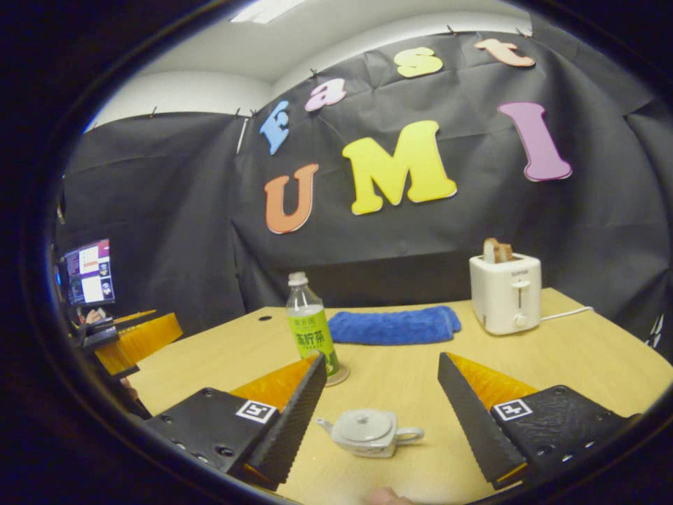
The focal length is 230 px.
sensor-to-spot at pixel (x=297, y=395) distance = 3.5 in
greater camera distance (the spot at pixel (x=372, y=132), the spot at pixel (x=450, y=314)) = the spot at pixel (x=372, y=132)
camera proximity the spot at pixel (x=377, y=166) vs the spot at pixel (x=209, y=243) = the spot at pixel (x=377, y=166)
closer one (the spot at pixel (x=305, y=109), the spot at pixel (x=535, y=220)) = the spot at pixel (x=535, y=220)
